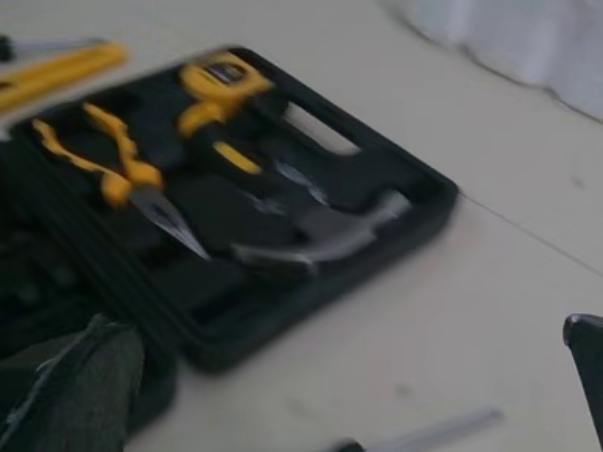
**Question:** Estimate the distance that separates the point at (83, 88) and the point at (382, 404). Give it in cm. Answer in JSON.
**Answer:** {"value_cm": 34.9}

**Question:** Please report the distance between the lens and the point at (209, 429). Give it in cm. Answer in JSON.
**Answer:** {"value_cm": 27.1}

**Question:** Does the point at (382, 404) appear closer to the camera than the point at (83, 88) in this picture? Answer in JSON.
**Answer:** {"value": true}

**Question:** How far away does the point at (41, 117) sit from the point where this was shot (cm)? Answer in JSON.
**Answer:** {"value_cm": 40.4}

